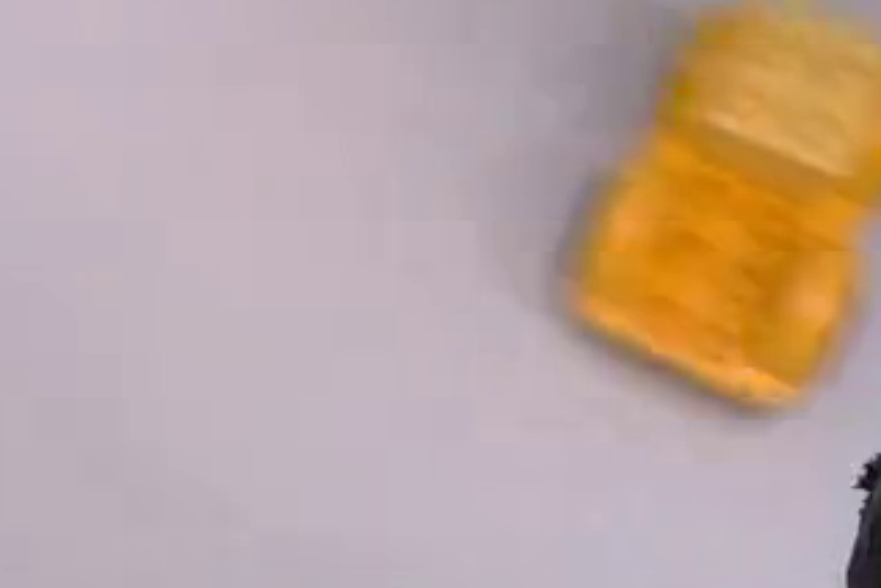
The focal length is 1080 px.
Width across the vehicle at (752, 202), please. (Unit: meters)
0.055 m.

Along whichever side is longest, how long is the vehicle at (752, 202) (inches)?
3.7 in.

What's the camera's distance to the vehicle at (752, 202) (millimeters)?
252 mm.

